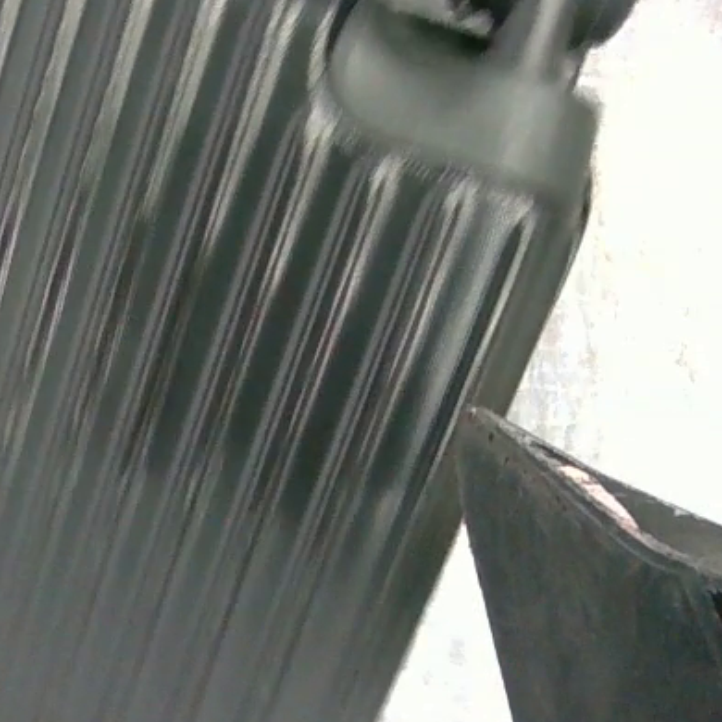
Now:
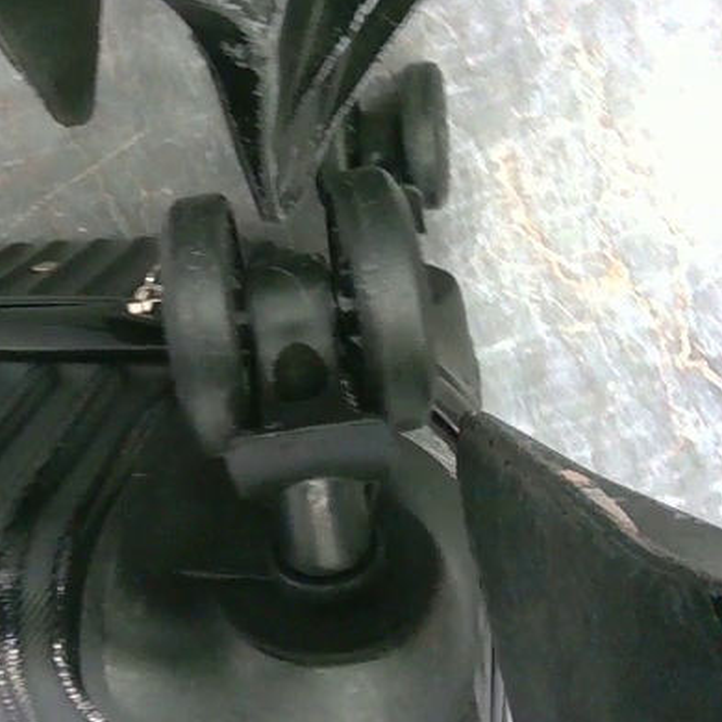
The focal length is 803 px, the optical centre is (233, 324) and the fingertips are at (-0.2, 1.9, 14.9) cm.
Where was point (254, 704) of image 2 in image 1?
[460, 93]
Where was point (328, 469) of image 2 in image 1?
out of view
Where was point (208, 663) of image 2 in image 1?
[434, 60]
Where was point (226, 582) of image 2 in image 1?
[460, 34]
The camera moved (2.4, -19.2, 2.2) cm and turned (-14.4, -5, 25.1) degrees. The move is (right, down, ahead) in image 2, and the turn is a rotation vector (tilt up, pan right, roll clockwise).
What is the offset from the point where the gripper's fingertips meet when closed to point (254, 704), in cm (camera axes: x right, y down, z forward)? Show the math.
In image 1: (460, 93)
Lens distortion: small
With the camera's turn undone = (460, 93) rotated by (14.4, 5, -25.1) degrees = (383, -259)
Parallax in y = -259 - 704 = -963 px
Pixels from centre = -259 - 324 = -583 px
Depth = (focal length * move down - pixels from centre * move ahead) / parallax = (803 * (-19.2) - (-583) * 2.2) / (-963) = (-15417.6 - (-1282.6)) / (-963) = -14135 / (-963) = 14.7 cm
Right of the camera = (x - centre x) * depth / focal length = (254 - 233) * 14.7 / 803 = 0.4 cm
Down from the camera = (y - centre y) * depth / focal length = (704 - 324) * 14.7 / 803 = 7.0 cm
From the fingertips = (right, down, depth) - fingertips = (0.4, 7.0, 14.7) - (-0.2, 1.9, 14.9) = (0.6, 5.1, -0.2) cm
Between the fingers? no
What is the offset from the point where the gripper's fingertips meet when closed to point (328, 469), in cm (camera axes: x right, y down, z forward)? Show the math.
In image 1: out of view, so can't triangulate
Estimated depth ≈ 13.8 cm
Right of the camera = (x - centre x) * depth / focal length = (328 - 233) * 13.8 / 803 = 1.6 cm
Down from the camera = (y - centre y) * depth / focal length = (469 - 324) * 13.8 / 803 = 2.5 cm
From the fingertips = (right, down, depth) - fingertips = (1.6, 2.5, 13.8) - (-0.2, 1.9, 14.9) = (1.8, 0.6, -1.1) cm
Between the fingers? yes
